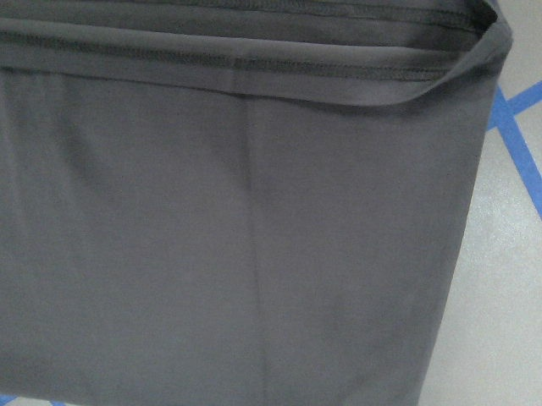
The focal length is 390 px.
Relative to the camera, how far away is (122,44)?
224mm

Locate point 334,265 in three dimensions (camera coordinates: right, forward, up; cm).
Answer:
(4.2, 26.2, -4.2)

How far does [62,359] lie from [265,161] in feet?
0.794

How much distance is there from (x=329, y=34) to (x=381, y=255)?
0.460ft

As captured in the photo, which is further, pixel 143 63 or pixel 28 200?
pixel 28 200

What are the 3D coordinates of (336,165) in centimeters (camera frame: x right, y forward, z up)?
(3.9, 23.8, 2.2)

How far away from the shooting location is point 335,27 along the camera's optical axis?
0.214 m

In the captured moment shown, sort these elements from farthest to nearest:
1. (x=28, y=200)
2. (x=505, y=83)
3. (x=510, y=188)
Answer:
(x=28, y=200) → (x=510, y=188) → (x=505, y=83)

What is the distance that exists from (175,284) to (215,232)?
54 millimetres

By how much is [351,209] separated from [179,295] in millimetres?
139

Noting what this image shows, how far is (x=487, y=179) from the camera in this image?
9.57 inches

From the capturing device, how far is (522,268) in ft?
0.859

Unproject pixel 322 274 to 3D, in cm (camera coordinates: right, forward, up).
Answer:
(3.4, 26.5, -4.9)

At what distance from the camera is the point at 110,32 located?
8.78 inches

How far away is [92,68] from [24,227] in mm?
127

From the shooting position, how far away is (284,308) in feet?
0.910

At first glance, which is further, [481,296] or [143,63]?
[481,296]

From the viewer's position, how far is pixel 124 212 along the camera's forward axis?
0.864ft

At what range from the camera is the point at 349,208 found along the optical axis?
0.811 ft

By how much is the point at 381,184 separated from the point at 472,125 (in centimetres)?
6.2

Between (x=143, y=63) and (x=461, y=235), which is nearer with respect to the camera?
(x=143, y=63)

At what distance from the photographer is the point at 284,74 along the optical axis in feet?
0.725

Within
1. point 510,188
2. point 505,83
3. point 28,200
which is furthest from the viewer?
point 28,200
